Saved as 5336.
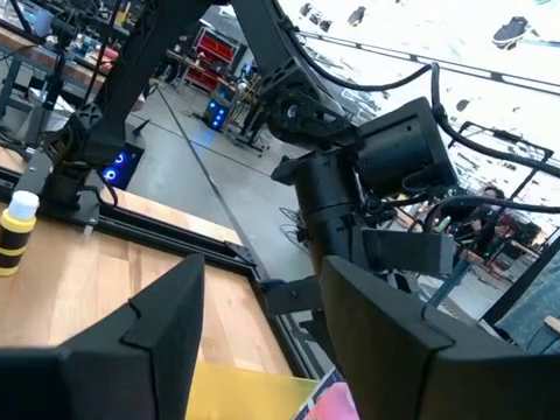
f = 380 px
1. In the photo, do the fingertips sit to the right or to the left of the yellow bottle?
right
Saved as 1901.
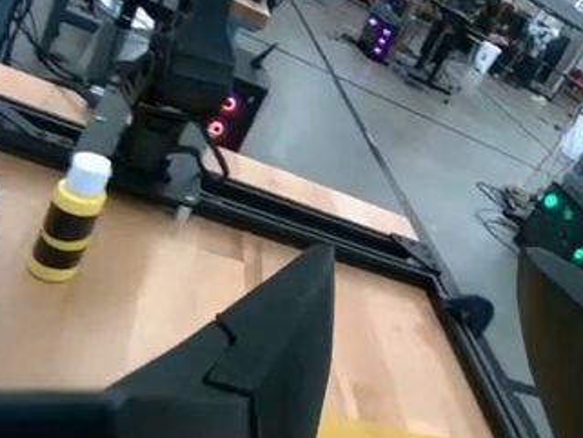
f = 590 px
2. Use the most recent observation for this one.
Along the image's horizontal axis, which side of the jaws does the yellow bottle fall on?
left
